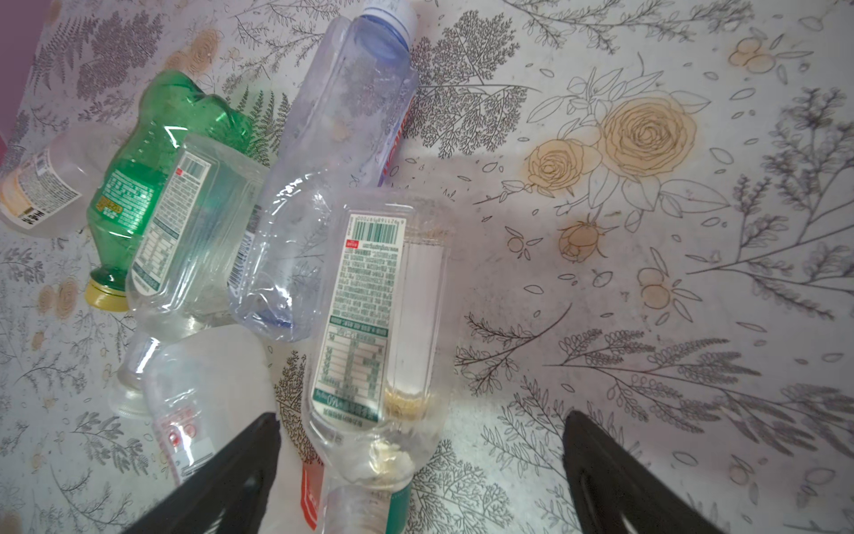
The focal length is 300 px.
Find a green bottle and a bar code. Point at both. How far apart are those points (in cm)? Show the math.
Green bottle: at (176, 110), depth ≈ 19.1 cm
Bar code: at (378, 232), depth ≈ 11.7 cm
Offset in the image plane ≈ 16.1 cm
Depth offset = 19.1 - 11.7 = 7.4 cm
Total distance = √(offset in the image plane² + depth offset²) = √(16.1² + 7.4²) = 17.7 cm
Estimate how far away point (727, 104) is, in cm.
13.5
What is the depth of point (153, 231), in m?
0.169
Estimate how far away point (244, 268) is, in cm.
14.7
